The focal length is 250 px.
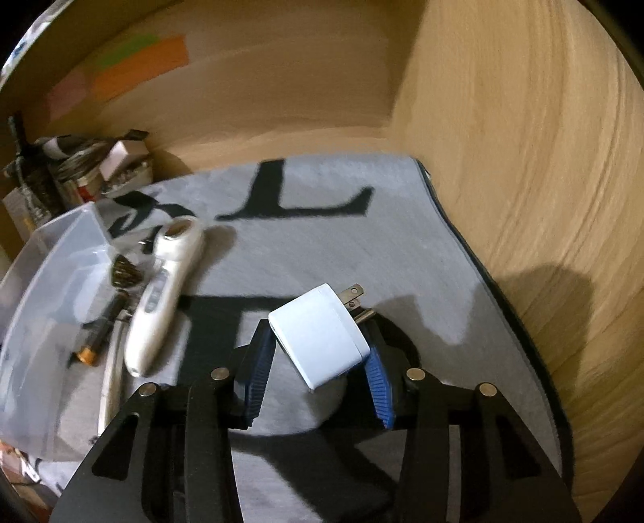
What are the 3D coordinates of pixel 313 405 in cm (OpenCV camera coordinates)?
(-0.1, 7.4, 12.0)

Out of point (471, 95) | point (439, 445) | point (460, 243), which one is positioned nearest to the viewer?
point (439, 445)

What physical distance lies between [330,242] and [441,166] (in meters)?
0.144

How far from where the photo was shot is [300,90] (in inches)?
12.37

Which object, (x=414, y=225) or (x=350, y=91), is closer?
(x=414, y=225)

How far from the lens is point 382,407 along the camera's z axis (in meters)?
0.072

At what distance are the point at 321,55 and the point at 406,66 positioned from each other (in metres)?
0.130

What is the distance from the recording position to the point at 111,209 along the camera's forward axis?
0.983 ft

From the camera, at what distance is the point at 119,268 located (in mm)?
182

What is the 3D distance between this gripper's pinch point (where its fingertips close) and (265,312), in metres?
0.053

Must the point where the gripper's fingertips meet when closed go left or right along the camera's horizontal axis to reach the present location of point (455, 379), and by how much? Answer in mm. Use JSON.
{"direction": "right", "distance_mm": 80}

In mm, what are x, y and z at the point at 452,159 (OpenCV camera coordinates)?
(128, -103, 193)

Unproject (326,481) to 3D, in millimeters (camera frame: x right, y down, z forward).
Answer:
(5, 105, 88)

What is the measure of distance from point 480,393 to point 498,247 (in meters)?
0.131

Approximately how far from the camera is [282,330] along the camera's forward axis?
4.02 inches

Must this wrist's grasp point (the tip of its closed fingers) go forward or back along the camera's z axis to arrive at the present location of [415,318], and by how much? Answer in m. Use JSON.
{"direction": "forward", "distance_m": 0.024}

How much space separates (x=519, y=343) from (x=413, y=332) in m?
0.079

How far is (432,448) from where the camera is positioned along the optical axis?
45 mm

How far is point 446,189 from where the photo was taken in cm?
21.7

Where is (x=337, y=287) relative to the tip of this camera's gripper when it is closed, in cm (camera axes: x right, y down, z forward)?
(1.4, -2.3, 5.1)

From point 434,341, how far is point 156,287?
0.204 metres

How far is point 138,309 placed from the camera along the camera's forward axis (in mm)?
155

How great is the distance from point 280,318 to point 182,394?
0.052 m

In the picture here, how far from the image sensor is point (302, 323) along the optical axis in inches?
4.03

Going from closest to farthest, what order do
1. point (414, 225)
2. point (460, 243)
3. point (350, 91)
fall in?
point (460, 243) < point (414, 225) < point (350, 91)

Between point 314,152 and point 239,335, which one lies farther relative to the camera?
point 314,152

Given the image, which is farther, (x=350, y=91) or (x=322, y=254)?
(x=350, y=91)
